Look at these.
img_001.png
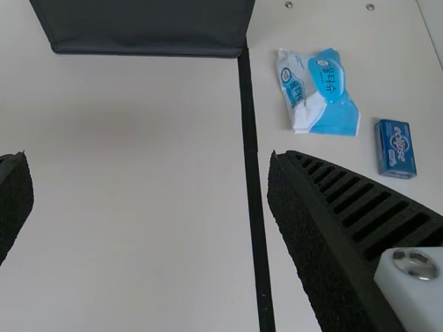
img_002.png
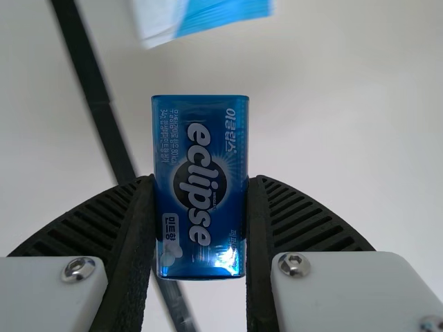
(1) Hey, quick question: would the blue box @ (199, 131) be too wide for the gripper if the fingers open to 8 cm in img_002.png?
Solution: Nope.
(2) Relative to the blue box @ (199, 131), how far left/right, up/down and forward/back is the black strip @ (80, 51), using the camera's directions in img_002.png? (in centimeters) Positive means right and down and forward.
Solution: [-9.5, -7.1, 9.6]
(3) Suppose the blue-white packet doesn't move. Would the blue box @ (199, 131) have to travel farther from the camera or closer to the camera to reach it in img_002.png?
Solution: farther
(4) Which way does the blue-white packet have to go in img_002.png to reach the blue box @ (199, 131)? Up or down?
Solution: down
